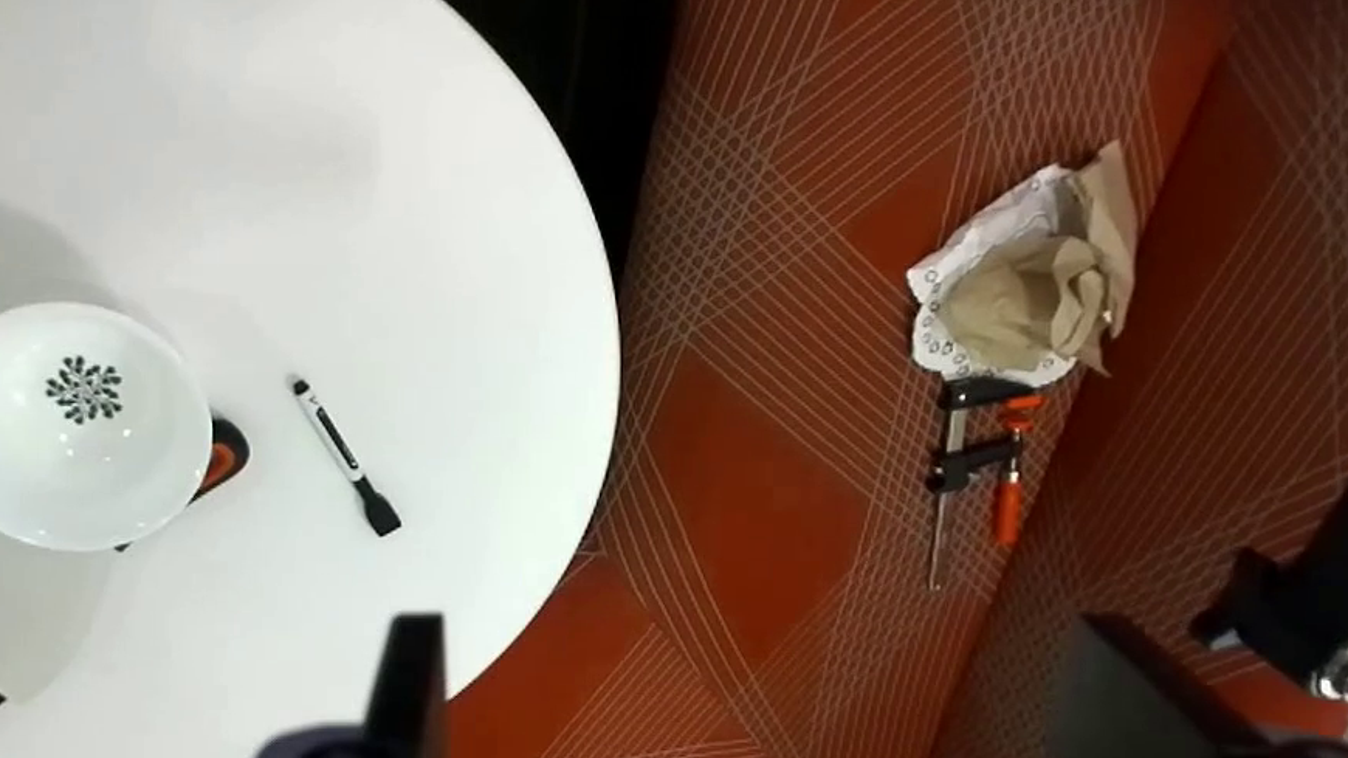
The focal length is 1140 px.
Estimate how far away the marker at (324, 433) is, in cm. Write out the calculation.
True size ≈ 12.4 cm
Edge pixels: (289, 382), (391, 530)
Apparent size = √((391 − 289)² + (530 − 382)²) = 180 px
Depth = focal length × true size ÷ apparent size = 1140 × 12.4 ÷ 180 = 78.5 cm
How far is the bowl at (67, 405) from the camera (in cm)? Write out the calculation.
True size ≈ 14.4 cm
Edge pixels: (44, 545), (92, 305)
Apparent size = √((92 − 44)² + (545 − 305)²) = 245 px
Depth = focal length × true size ÷ apparent size = 1140 × 14.4 ÷ 245 = 67.0 cm
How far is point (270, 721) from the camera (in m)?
0.841
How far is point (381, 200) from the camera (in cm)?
67.1
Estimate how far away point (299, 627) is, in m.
0.806
